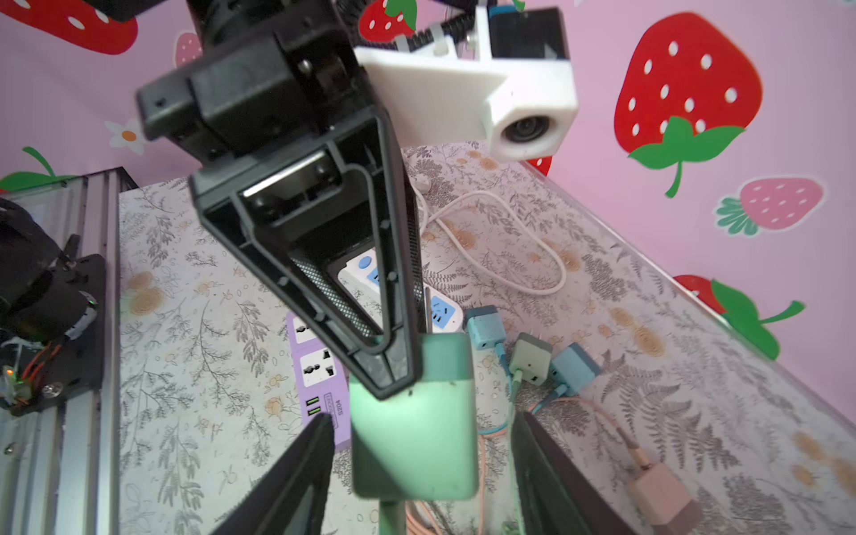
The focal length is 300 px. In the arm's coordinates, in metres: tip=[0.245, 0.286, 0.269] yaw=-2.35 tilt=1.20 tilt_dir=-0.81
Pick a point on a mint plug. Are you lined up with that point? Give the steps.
Mint plug: at (411, 444)
Where the gripper would land if it went straight down: (424, 433)
Gap right in the picture: about -0.005 m
Gap up in the picture: about -0.004 m
Picture right, in the arm's axes = (cos(yaw), sin(yaw)) = (cos(-2.35), sin(-2.35)) = (-0.703, -0.711)
Picture up, in the arm's axes = (-sin(yaw), cos(yaw)) = (0.711, -0.703)
Move = gap right * picture right + gap up * picture up = -0.005 * (-0.703, -0.711) + (-0.004) * (0.711, -0.703) = (0.001, 0.006) m
New position = tip + move = (0.245, 0.286) + (0.001, 0.006) = (0.246, 0.292) m
Distance to move = sqrt(0.001^2 + 0.006^2) = 0.006 m
Lined up (within 0.02 m)? 0.006 < 0.02, so yes
